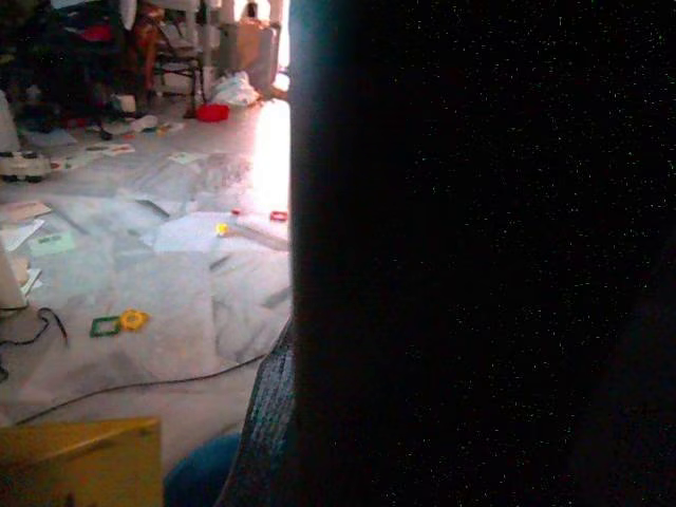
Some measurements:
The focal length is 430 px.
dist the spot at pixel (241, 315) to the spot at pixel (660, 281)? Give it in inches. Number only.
49

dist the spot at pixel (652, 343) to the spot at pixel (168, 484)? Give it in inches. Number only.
29

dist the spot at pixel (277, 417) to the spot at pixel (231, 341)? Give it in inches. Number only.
45

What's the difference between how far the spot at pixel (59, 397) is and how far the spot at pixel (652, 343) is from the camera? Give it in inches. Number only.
35

